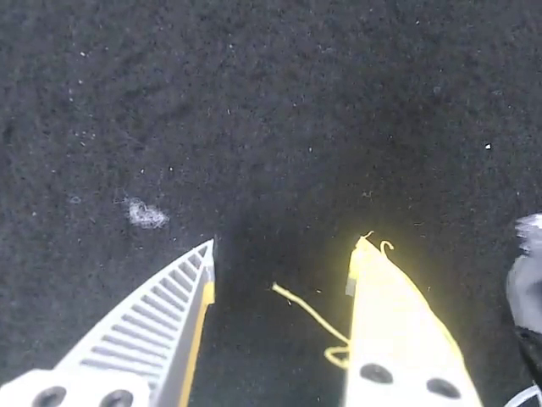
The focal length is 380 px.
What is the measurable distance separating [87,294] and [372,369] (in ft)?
0.340

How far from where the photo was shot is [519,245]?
0.170 meters

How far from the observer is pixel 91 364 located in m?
0.079

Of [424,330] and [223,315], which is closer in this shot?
[424,330]

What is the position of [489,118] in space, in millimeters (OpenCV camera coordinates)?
(99, -35, 168)

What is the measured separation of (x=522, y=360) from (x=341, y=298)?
8.9 centimetres

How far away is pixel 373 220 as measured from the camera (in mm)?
158

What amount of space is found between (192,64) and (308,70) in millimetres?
46

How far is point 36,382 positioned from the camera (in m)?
0.071

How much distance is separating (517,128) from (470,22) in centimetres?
5.1

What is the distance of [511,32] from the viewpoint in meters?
0.171

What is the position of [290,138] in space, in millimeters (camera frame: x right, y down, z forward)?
(11, -24, 152)

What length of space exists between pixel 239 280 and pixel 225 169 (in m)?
0.043

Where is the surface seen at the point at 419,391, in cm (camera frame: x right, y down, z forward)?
(3.0, 3.7, 7.4)

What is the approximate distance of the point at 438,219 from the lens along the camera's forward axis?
0.163m

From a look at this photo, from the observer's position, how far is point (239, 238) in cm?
14.8

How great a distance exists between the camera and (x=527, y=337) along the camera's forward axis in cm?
16.2

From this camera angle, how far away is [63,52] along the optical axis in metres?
0.139

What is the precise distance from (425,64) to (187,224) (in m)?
0.119

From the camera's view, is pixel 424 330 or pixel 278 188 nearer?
pixel 424 330

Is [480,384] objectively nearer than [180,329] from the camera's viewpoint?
No
